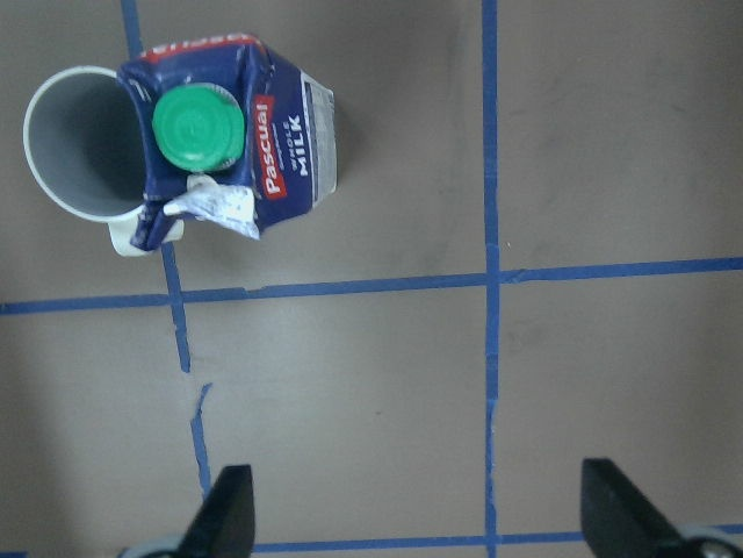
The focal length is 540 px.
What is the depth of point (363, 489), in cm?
46.4
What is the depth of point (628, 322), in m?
0.417
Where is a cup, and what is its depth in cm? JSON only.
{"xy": [81, 127], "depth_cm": 34.0}
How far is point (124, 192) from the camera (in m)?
0.369
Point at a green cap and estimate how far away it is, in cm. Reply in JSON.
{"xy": [197, 119], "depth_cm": 19.6}
